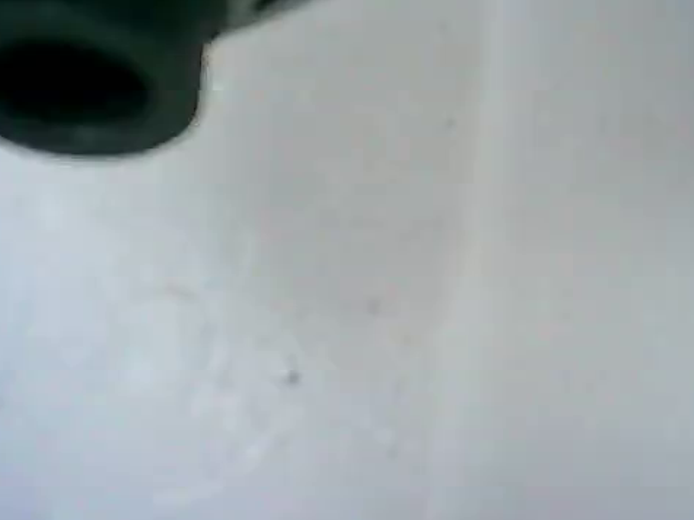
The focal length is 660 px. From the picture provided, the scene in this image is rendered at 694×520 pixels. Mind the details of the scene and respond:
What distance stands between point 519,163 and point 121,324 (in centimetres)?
15.4

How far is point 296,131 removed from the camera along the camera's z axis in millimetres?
247

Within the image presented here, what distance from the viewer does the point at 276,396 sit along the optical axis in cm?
23.1

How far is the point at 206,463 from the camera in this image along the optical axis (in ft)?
0.758

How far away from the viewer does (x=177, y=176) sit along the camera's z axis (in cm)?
25.1

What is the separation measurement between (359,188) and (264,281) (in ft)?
0.157

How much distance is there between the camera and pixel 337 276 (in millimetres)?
236

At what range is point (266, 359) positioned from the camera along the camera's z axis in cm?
23.4

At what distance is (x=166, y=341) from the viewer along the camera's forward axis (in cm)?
24.1

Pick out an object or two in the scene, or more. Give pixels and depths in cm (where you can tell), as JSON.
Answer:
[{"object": "white sheet", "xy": [576, 319], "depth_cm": 22.0}, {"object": "short black tubular sleeve", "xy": [67, 72]}]

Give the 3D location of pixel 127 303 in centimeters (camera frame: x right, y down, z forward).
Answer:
(-7.8, 1.5, 24.6)

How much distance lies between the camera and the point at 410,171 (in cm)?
23.8

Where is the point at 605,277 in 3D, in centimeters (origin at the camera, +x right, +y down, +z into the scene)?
(8.9, 0.6, 22.1)

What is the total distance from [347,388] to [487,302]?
0.185ft

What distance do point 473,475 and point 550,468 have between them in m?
0.025
